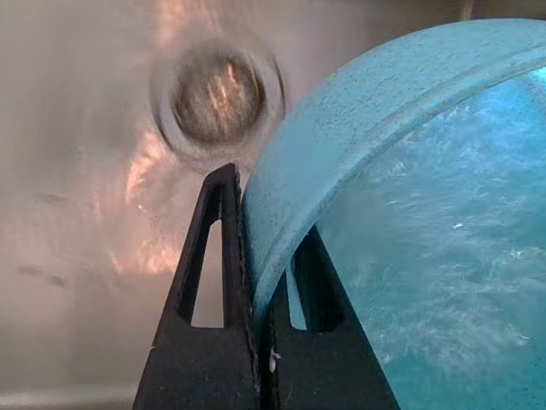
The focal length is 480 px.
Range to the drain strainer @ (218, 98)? 422 mm
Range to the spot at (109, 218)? 396 mm
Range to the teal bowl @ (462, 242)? 187 mm
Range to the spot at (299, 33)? 439 mm
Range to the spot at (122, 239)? 401 mm
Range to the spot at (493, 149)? 173 mm
